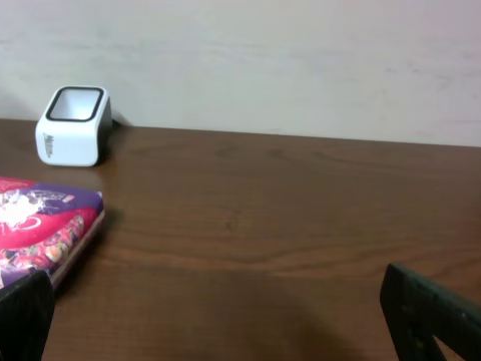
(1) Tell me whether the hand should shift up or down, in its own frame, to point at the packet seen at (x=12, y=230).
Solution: In the tool frame, the vertical direction toward the packet seen at (x=12, y=230) is down.
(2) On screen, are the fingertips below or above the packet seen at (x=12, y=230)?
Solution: In the picture, the fingertips are below the packet seen at (x=12, y=230).
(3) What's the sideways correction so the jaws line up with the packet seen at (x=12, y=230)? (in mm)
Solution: To be in line with the packet seen at (x=12, y=230), the fingertips should slide 170 millimeters to the left.
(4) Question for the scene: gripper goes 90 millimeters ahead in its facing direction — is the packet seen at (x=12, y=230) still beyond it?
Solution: Yes.
